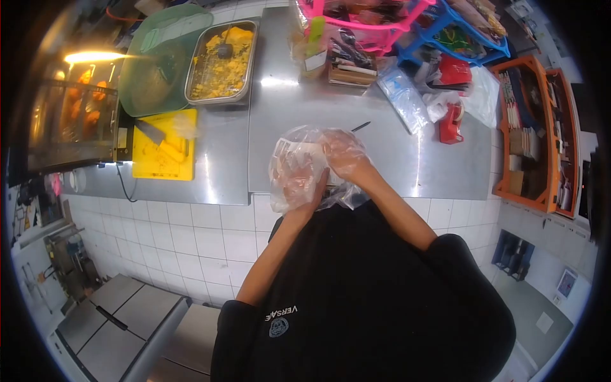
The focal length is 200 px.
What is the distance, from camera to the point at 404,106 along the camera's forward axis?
0.522m

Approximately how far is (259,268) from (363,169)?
301 mm

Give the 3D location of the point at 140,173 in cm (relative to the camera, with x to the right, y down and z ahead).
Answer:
(-67.4, -9.0, 58.3)

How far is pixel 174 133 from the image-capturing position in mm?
540

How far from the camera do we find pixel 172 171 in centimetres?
58.4

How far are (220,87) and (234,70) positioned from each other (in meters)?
0.069

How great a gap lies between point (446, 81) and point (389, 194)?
1.519ft

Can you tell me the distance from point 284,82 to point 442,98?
522mm

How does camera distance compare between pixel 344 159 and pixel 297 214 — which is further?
pixel 297 214

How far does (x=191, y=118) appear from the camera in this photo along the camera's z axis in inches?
21.14

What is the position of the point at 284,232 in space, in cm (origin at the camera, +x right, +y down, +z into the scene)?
(-4.6, 8.1, 42.2)

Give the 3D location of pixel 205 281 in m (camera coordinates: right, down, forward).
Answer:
(-0.996, 0.861, 1.632)

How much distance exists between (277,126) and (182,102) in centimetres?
34.9

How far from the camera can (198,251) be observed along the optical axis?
1567 millimetres

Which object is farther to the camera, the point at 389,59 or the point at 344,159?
the point at 389,59

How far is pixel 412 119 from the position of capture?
1.751 feet

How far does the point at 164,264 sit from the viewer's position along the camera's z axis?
1606mm

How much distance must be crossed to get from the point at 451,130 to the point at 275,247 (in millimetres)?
655

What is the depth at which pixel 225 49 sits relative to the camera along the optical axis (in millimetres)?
434

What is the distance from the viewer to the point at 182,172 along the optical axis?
58.7cm
